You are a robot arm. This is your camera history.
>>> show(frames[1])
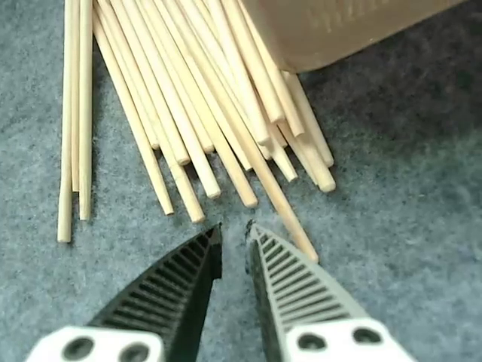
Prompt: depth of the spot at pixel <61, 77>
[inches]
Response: 6.6

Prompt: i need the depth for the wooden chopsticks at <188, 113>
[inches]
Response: 5.5

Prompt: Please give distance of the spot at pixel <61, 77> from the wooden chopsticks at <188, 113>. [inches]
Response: 2.9

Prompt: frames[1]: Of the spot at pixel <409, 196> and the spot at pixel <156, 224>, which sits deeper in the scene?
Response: spot at pixel <156, 224>

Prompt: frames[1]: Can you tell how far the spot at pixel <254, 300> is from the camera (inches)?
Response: 5.3

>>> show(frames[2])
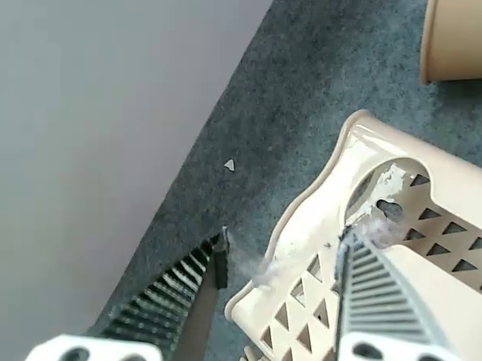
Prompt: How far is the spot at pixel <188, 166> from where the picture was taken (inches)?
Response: 14.2

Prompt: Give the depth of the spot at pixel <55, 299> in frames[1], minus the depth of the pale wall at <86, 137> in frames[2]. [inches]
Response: -6.4

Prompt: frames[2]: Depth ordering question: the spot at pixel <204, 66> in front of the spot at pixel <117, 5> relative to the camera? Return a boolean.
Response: false

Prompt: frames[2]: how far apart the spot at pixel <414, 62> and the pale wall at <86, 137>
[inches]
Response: 10.5

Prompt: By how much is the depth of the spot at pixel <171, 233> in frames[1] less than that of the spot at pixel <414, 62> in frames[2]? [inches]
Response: 4.5

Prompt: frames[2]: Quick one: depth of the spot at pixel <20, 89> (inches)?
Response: 10.4

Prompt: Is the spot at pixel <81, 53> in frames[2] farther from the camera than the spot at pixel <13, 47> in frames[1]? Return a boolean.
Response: true

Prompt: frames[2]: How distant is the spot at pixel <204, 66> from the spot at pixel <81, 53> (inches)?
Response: 4.5

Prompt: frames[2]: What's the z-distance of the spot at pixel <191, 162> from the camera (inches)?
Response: 14.1

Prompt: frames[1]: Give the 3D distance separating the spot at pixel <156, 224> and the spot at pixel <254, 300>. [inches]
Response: 2.0

